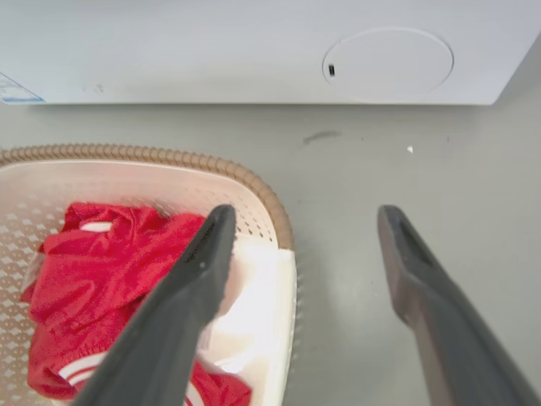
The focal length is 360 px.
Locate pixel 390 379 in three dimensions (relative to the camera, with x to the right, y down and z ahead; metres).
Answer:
(0.107, 0.158, 0.317)

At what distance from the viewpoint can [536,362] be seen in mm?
291

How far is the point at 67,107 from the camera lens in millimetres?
525

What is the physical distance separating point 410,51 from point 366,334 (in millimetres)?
258

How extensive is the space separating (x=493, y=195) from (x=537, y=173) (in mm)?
49

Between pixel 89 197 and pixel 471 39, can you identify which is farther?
pixel 89 197

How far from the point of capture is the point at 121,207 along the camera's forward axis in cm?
37.0

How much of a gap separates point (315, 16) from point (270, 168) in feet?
0.573

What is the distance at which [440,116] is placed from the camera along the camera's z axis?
0.380 metres

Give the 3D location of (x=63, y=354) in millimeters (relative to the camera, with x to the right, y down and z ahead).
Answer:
(-173, 127, 315)

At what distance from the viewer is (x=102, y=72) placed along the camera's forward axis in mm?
409

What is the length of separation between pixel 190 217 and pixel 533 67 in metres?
0.402

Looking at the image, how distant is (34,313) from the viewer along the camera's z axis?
32.4 centimetres

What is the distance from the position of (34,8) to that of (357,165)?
33.6 cm

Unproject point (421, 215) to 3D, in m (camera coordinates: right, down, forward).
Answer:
(0.152, 0.012, 0.355)

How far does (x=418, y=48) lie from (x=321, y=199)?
17.3 centimetres

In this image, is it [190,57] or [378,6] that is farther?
[190,57]

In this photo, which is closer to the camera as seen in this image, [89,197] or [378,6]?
[378,6]

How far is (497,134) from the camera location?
1.176 feet

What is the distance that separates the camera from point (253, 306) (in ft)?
1.206

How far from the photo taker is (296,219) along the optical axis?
387mm
